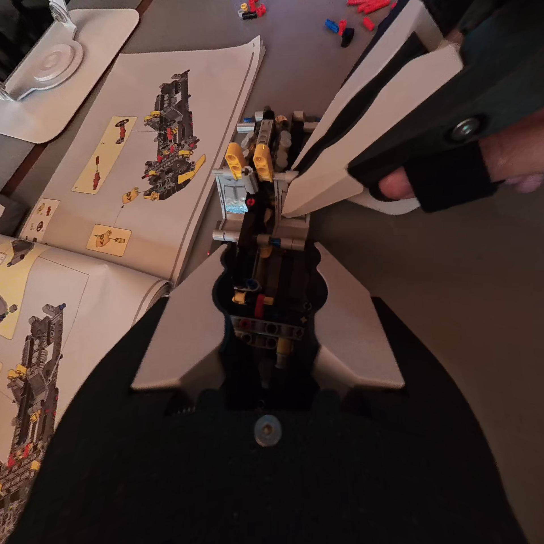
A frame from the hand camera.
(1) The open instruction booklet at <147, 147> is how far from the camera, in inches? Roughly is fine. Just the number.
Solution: 9
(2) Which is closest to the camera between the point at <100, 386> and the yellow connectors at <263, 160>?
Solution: point at <100, 386>
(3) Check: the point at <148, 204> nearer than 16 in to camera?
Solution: yes
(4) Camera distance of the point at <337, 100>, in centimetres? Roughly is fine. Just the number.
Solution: 12
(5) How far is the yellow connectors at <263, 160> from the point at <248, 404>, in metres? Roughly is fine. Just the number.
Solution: 0.14
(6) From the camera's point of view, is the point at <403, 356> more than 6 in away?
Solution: no
